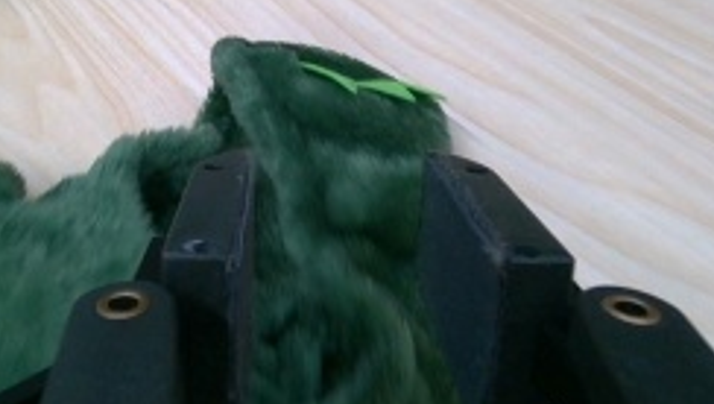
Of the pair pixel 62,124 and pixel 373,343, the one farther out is pixel 62,124.
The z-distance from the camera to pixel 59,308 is 127 mm.
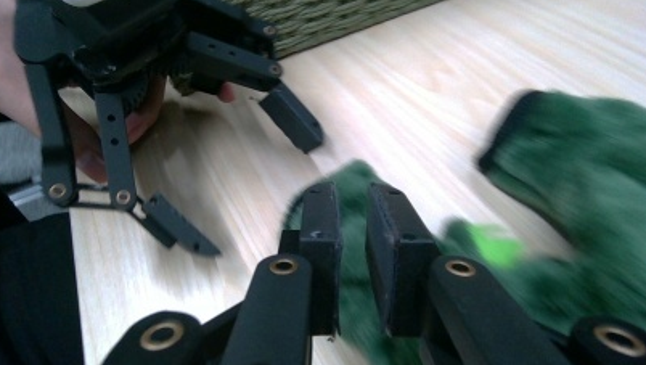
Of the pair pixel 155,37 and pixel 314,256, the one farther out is pixel 155,37.
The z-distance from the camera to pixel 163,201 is 154 mm.
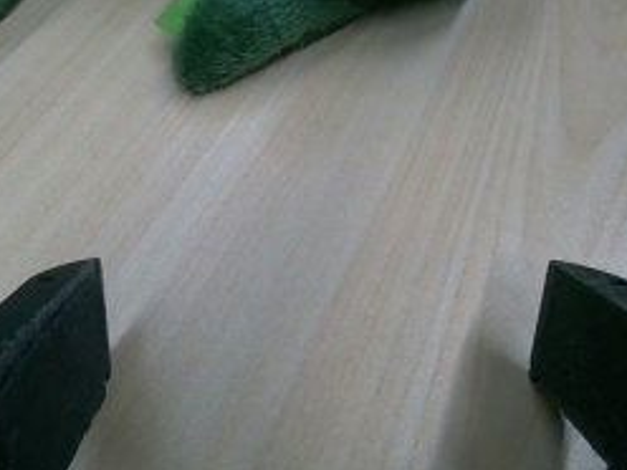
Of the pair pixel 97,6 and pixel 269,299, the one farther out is pixel 97,6.
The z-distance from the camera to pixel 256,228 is 118 mm.
